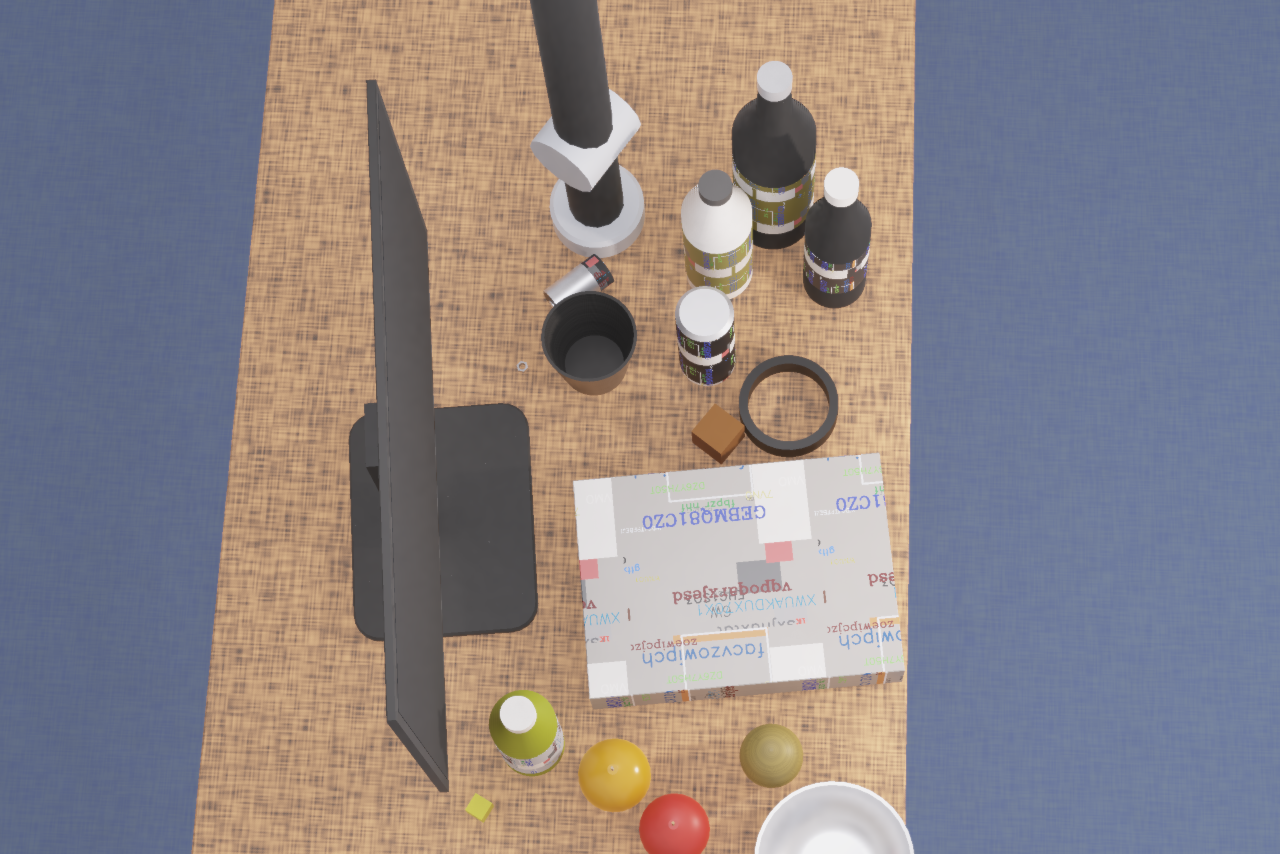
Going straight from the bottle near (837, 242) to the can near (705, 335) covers 0.14 m.
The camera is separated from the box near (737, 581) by 2.25 m.
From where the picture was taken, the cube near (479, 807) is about 2.23 m away.
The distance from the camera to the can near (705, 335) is 2.23 m.
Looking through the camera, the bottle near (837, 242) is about 2.23 m away.
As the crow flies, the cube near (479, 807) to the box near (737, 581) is 0.31 m.
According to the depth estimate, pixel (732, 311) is 2.24 m from the camera.
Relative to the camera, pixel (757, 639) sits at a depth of 2.23 m.
